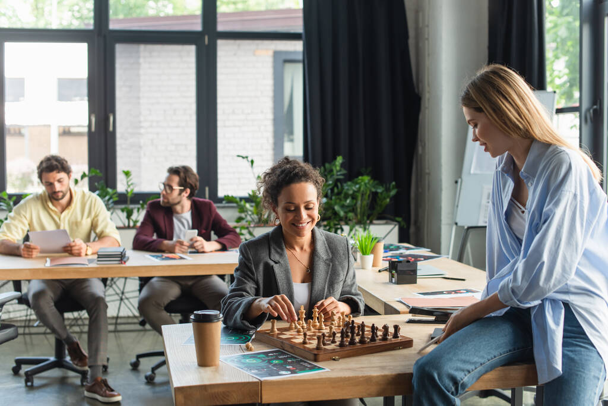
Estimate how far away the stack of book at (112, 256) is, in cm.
337.5
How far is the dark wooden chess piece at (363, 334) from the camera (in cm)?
158.2
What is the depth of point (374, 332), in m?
1.623
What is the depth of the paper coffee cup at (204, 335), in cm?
145.6
